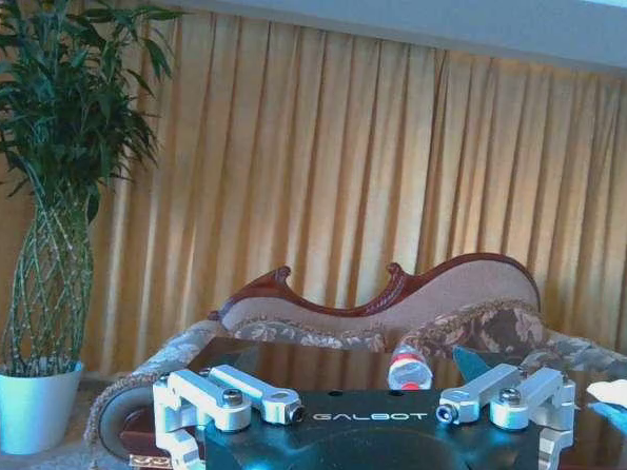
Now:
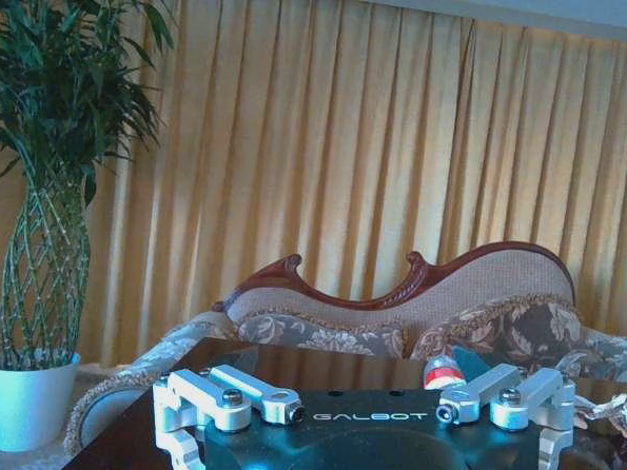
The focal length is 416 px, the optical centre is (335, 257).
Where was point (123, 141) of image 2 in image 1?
[124, 163]
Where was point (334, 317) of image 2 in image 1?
[321, 324]
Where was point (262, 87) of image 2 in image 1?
[252, 112]
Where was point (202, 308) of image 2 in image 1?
[197, 317]
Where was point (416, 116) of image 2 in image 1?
[395, 138]
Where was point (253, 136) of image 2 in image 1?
[244, 157]
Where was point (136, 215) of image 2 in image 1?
[133, 231]
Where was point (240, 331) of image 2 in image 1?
[235, 337]
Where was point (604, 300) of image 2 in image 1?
[570, 306]
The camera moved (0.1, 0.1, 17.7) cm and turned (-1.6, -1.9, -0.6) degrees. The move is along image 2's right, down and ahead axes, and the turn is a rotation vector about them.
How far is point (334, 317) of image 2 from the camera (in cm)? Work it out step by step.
In image 1: (321, 324)
Lens distortion: small
Without the rotation = (321, 324) rotated by (1.6, 1.9, 0.6) degrees = (334, 312)
Shift in y = 312 - 317 = -5 px, too small to triangulate
Depth by eye ≈ 184.6 cm
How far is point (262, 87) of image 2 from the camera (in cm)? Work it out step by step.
In image 1: (252, 112)
Lens distortion: small
Without the rotation = (252, 112) rotated by (1.6, 1.9, 0.6) degrees = (267, 99)
Shift in y = 99 - 87 = 12 px
Pixels from centre = 99 - 257 = -158 px
Depth = (focal length · move down - pixels from centre · move ahead) / shift = (416 · 0.1 - (-158) · 17.7) / 12 = (41.6 - (-2796.6)) / 12 = 2838.2 / 12 = 236.5 cm
